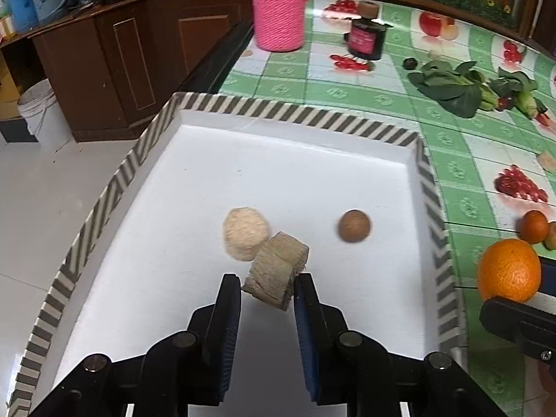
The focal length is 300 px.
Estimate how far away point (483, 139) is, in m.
0.288
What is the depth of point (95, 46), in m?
1.017
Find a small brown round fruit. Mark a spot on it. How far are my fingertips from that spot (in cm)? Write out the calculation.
Where the fingertips would meet: at (265, 283), depth: about 13.1 cm
Small brown round fruit: at (354, 228), depth: about 19.0 cm
Forward = object depth - fingertip depth = 19.0 - 13.1 = 5.9 cm
Right of the fingertips: about 5.8 cm
Down from the fingertips: about -2.0 cm
Total distance = sqrt(forward^2 + right^2 + down^2) = sqrt(5.9^2 + 5.8^2 + (-2.0)^2) = 8.5 cm
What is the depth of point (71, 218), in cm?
114.3
